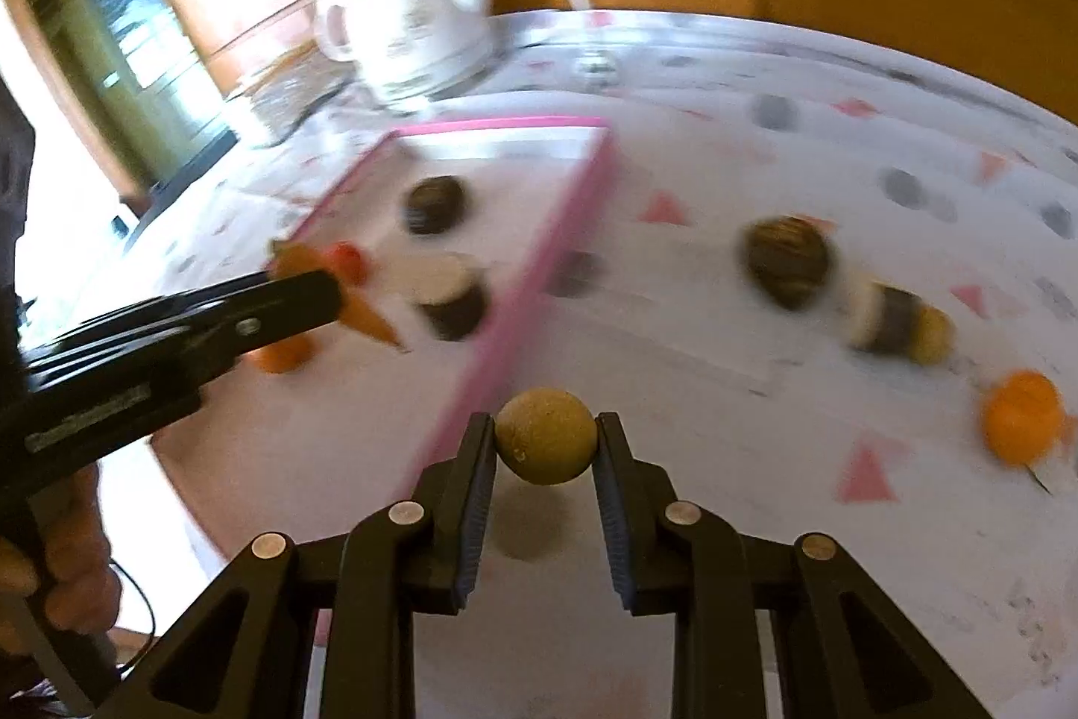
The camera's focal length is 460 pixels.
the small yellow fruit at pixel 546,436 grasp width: 1.0 in
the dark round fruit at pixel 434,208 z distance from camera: 10.1 in
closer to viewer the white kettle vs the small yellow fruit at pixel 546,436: The small yellow fruit
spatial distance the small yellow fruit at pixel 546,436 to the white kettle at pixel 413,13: 16.4 in
